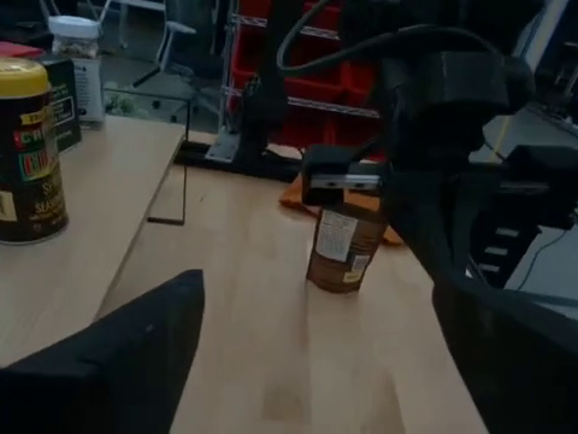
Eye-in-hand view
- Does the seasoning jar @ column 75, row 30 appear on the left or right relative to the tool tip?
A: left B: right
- A
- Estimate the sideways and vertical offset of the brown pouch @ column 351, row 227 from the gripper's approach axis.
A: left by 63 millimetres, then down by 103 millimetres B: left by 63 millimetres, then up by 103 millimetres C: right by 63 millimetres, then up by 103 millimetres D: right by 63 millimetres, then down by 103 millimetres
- D
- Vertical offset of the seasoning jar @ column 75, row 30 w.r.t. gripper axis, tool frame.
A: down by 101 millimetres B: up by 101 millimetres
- B
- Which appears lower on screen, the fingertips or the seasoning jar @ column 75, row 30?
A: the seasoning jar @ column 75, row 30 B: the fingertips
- B
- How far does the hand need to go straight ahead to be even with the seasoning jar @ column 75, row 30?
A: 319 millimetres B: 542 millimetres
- A
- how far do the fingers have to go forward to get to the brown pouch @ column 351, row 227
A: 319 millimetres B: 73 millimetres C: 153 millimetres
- A
